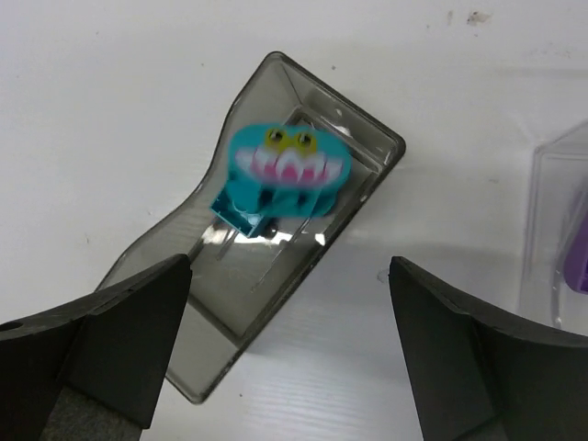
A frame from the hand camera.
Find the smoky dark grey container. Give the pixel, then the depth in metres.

(207, 317), 0.237 metres

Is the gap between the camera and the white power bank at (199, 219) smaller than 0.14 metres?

no white power bank in view

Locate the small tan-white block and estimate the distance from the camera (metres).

not in this picture

